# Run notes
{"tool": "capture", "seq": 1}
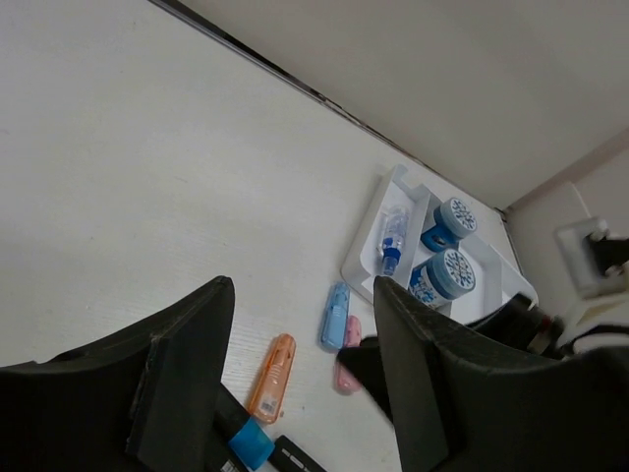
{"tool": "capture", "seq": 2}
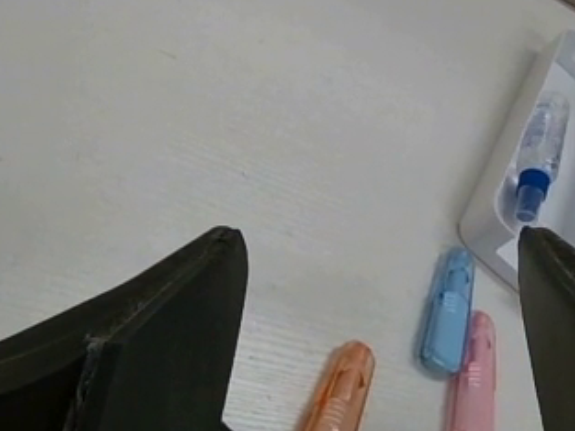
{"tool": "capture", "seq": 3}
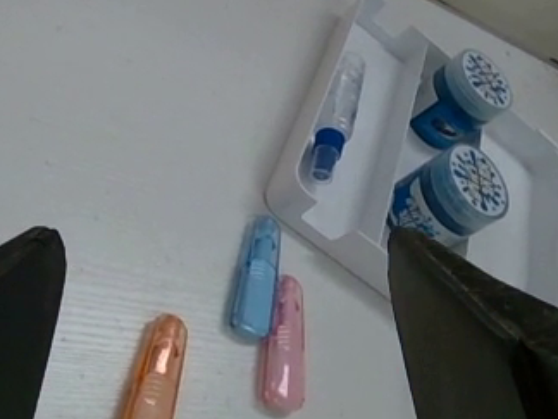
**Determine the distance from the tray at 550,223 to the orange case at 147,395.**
0.439 meters.

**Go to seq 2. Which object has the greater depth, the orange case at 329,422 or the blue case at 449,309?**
The blue case.

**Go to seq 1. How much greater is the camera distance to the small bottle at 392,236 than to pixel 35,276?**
0.253 meters.

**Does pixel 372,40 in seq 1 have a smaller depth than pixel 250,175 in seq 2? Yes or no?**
No.

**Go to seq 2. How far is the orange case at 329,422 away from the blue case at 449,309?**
0.109 meters.

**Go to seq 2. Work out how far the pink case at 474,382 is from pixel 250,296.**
0.139 meters.

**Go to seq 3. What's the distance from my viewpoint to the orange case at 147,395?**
0.343 meters.

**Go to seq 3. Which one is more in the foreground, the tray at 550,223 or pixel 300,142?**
Pixel 300,142.

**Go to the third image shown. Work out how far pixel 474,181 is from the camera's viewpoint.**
0.500 meters.

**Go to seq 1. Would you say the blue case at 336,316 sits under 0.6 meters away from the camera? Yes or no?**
Yes.

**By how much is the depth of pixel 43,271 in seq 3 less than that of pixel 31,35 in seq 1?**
0.244 meters.

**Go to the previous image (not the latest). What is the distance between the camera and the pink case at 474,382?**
0.405 meters.

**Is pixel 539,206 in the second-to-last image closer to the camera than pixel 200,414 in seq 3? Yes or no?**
No.

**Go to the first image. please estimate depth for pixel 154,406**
0.077 meters.

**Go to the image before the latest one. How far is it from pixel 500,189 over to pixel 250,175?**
0.164 meters.

